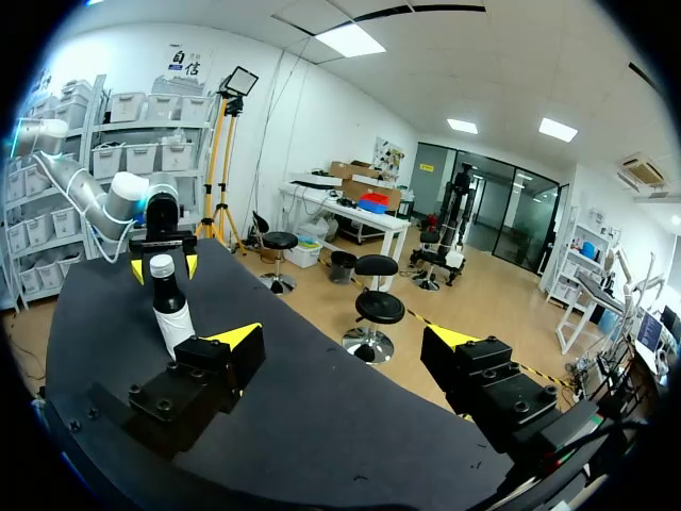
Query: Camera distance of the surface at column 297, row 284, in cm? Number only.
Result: 212.0
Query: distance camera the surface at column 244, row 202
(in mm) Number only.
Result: 2486
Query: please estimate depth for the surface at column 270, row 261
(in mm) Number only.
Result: 2403
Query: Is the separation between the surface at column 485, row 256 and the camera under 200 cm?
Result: no
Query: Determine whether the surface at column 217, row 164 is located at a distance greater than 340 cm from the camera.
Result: no
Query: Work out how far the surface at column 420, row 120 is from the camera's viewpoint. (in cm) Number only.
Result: 405.7
